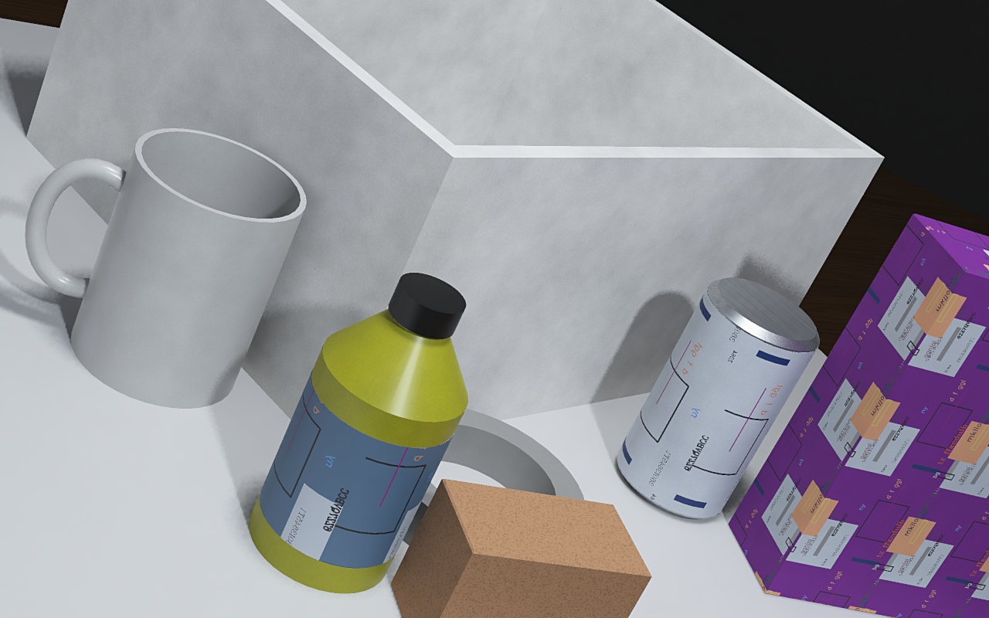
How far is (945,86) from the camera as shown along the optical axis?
4114mm

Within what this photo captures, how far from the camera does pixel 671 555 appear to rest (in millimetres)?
832

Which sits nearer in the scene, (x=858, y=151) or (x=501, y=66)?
(x=858, y=151)

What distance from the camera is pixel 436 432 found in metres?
0.663

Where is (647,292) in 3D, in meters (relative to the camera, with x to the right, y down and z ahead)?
(0.087, -0.009, 0.905)

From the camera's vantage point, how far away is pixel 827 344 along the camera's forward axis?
300.8 cm

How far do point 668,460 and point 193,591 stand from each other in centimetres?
29.5

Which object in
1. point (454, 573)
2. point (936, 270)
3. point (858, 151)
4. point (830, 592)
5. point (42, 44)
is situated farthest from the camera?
point (42, 44)

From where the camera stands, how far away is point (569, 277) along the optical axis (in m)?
0.838

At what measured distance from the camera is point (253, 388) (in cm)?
80.6

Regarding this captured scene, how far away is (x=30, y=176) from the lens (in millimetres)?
899

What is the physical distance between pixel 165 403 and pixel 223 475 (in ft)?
0.172

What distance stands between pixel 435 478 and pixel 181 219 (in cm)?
19.0

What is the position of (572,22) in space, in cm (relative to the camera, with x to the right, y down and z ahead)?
(5.7, -20.8, 115.2)

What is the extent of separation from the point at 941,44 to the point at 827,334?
135.4 cm

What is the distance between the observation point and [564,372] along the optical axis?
896 millimetres

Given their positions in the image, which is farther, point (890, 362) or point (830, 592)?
point (830, 592)
